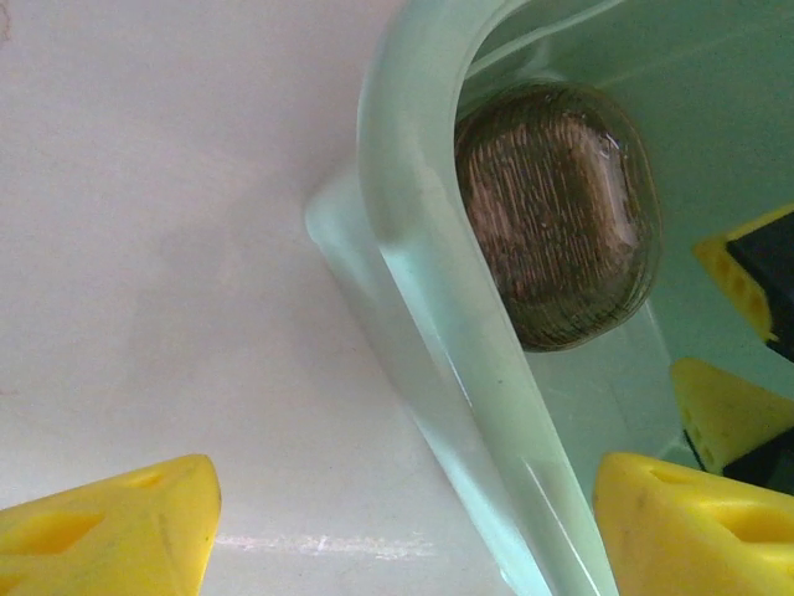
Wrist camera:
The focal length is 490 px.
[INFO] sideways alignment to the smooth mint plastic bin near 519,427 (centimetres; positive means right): 2
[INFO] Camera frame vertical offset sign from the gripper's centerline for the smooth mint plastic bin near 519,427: up
